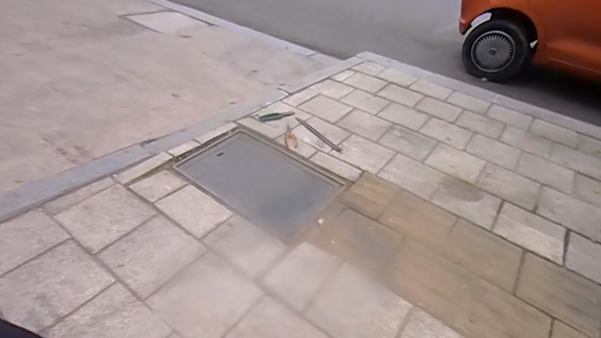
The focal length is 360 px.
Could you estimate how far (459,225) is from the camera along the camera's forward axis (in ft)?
4.471

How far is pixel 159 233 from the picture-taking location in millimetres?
1183

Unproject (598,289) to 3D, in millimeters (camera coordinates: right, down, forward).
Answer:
(988, 399, 1195)

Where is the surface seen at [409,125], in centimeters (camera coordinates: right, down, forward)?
(57.0, -22.9, 187.7)

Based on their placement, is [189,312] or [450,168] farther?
[450,168]

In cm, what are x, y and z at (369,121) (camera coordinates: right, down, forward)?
(36.0, -24.6, 187.8)

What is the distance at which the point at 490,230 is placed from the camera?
136.9 cm

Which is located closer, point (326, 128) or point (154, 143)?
point (154, 143)

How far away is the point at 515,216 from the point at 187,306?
125.9 cm

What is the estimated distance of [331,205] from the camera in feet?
4.379

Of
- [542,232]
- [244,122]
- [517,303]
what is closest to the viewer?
[517,303]

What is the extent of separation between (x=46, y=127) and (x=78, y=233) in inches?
28.64

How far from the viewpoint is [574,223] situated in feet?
4.655

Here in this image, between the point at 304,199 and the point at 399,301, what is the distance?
0.483 meters

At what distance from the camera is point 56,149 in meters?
1.444

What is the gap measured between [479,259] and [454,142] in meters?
0.726

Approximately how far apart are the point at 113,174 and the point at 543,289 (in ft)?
5.135

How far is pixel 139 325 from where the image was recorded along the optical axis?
941mm

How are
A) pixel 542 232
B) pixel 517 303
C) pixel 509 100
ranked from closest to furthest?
pixel 517 303, pixel 542 232, pixel 509 100

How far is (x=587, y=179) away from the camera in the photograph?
167.7 centimetres

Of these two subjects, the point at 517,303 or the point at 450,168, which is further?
the point at 450,168

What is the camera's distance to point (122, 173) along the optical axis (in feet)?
4.578

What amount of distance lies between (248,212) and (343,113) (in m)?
0.890
